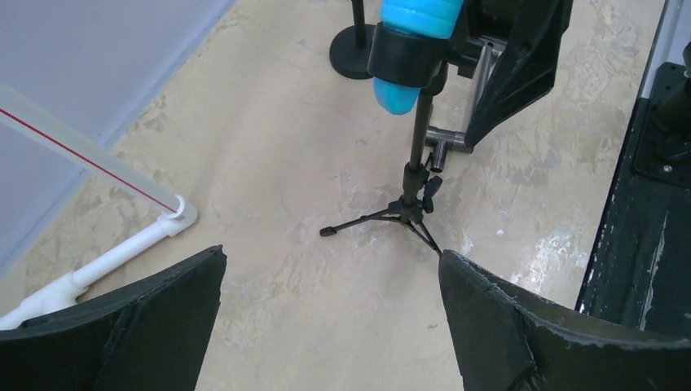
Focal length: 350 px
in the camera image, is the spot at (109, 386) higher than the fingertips No
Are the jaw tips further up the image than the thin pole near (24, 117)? No
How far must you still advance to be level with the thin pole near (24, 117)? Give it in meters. 0.140 m
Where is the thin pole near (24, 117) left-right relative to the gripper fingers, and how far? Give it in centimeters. Left: 23.8 cm
